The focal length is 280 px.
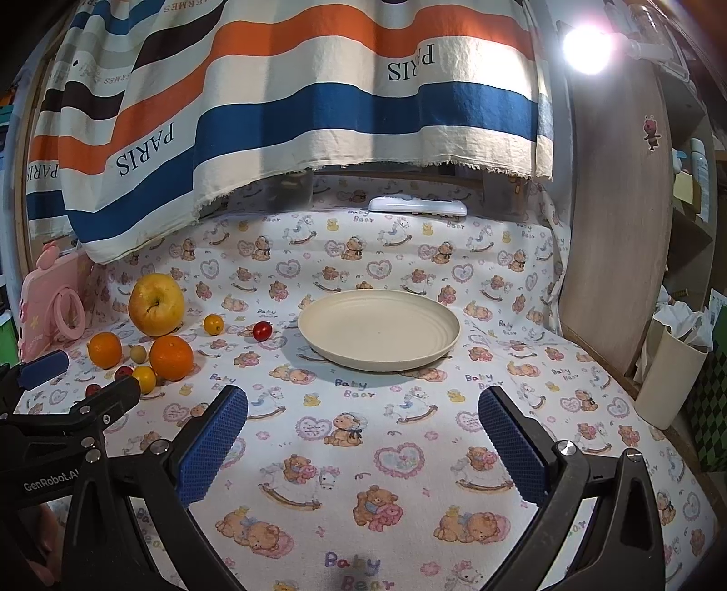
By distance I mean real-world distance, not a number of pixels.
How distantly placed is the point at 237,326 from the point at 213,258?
117 mm

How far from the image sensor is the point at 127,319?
1.178 ft

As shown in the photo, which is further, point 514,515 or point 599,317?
point 599,317

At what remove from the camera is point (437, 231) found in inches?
14.79

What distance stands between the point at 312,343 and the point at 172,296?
21.9 centimetres

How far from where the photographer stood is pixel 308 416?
21.8cm

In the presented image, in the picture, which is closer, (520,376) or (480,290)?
(520,376)

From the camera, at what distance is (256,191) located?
467 mm

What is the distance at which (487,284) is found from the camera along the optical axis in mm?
417

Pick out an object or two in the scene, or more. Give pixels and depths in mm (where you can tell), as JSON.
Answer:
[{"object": "bare cream plate", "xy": [378, 330], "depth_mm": 347}, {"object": "white cup", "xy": [673, 364]}]

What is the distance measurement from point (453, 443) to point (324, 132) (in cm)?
34.0

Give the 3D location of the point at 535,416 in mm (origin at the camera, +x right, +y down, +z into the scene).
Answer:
(165, 106, 216)

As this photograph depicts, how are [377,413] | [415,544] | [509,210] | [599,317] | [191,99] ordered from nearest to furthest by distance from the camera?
1. [415,544]
2. [377,413]
3. [191,99]
4. [599,317]
5. [509,210]

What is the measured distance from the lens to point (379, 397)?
0.797 feet

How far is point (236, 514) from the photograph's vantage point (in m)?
0.125

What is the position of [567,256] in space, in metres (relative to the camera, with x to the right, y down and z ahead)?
(0.340, -0.084, 0.369)

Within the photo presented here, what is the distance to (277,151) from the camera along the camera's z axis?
1.020ft
